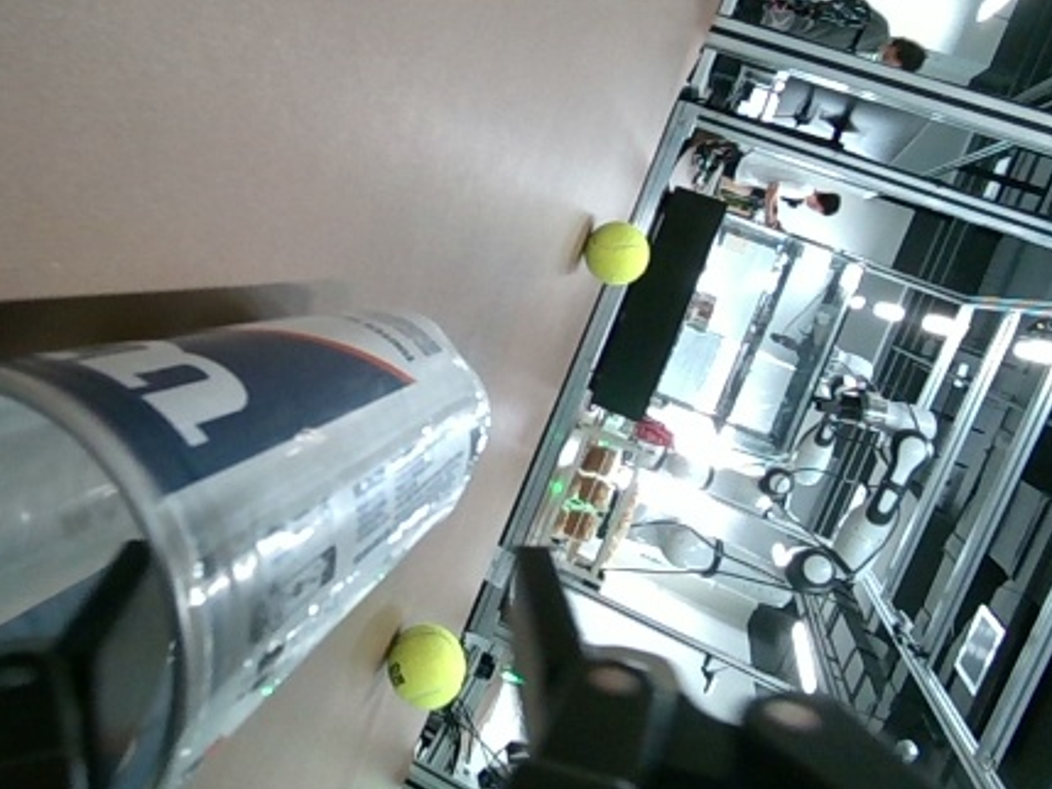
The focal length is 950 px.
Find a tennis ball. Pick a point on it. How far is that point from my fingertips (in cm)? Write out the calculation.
Where the fingertips would meet: pixel (340, 624), depth ≈ 16.4 cm
Tennis ball: pixel (427, 665), depth ≈ 79.0 cm
Ahead = object depth − fingertip depth = 79.0 − 16.4 = 62.6 cm
Right of the fingertips ≈ 3.4 cm
Down from the fingertips ≈ 27.2 cm
Straight-line distance = √(ahead² + right² + down²) = √(62.6² + 3.4² + 27.2²) = 68.3 cm
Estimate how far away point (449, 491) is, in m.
0.25
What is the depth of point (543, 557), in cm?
15.1
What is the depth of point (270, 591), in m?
0.16
